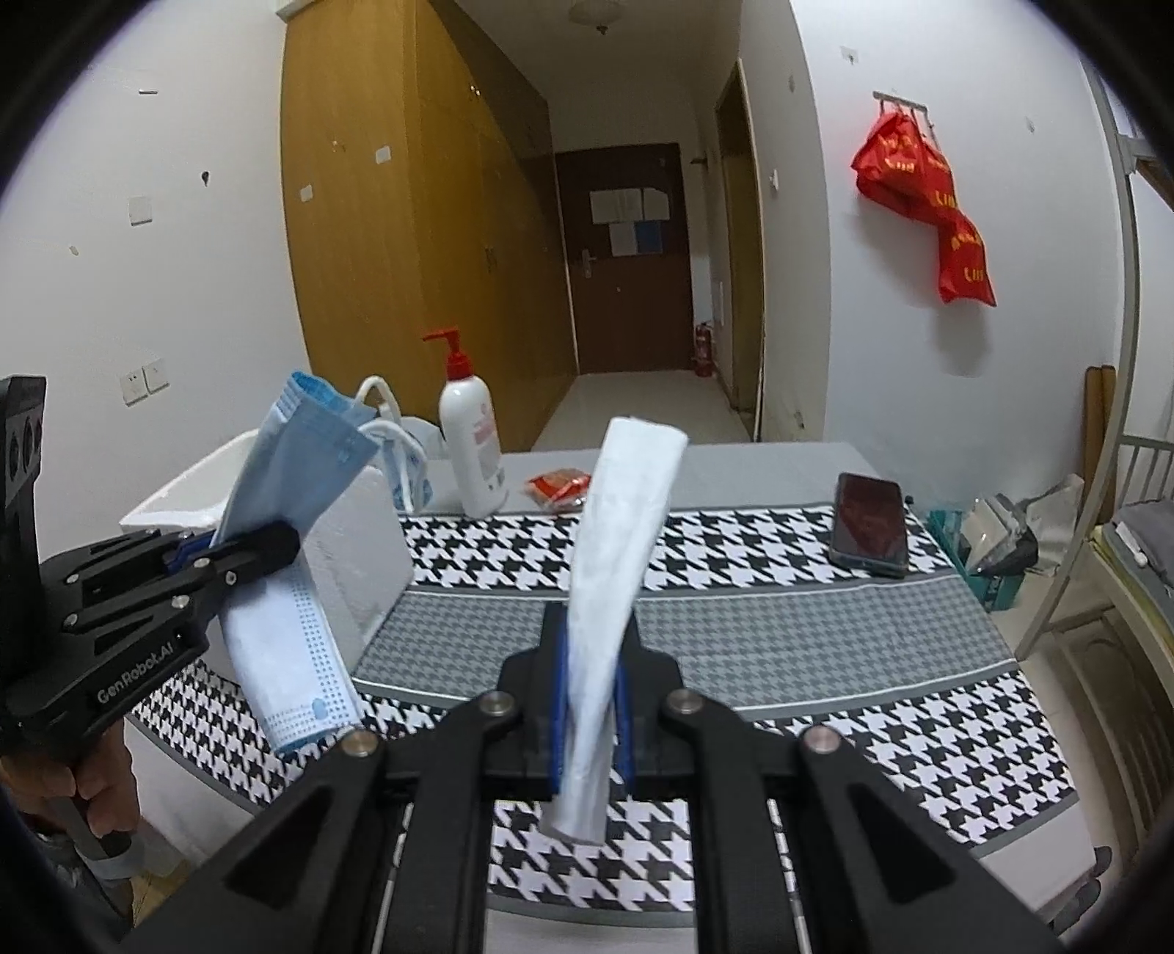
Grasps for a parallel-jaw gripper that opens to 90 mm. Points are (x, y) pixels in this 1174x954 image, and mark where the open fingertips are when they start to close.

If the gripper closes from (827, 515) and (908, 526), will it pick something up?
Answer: Yes

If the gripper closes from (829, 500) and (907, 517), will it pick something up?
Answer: Yes

